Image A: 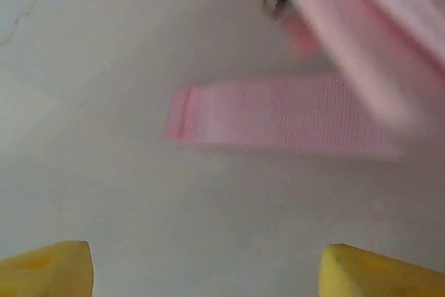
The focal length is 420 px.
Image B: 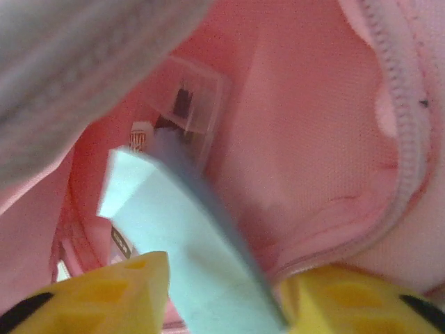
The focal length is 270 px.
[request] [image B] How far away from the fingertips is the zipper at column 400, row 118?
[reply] 6.9 centimetres away.
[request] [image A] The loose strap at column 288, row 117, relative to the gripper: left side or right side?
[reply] The answer is right.
